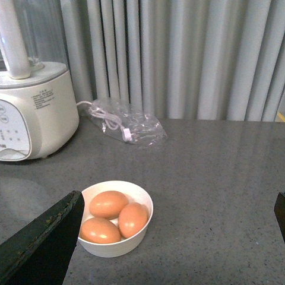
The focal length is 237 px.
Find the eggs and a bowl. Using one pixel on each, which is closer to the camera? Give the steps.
Eggs: pixel (108, 203), depth ≈ 35.1 cm
Bowl: pixel (114, 247), depth ≈ 29.3 cm
Depths: 29.3 < 35.1
Answer: bowl
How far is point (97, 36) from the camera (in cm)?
61.1
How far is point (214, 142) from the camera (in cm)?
60.3
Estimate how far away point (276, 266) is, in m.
0.31
